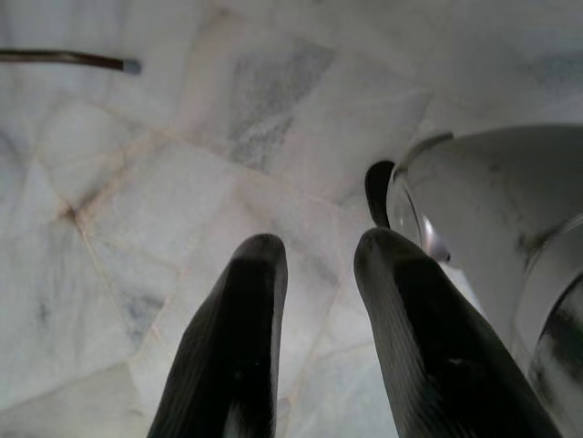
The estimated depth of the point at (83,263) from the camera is 0.744 metres.
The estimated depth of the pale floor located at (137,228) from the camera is 0.717 metres.
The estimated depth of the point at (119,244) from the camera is 0.726 metres.
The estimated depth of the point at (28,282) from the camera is 0.771 metres.
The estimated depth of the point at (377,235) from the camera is 0.091 metres.
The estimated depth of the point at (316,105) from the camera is 0.645 metres.
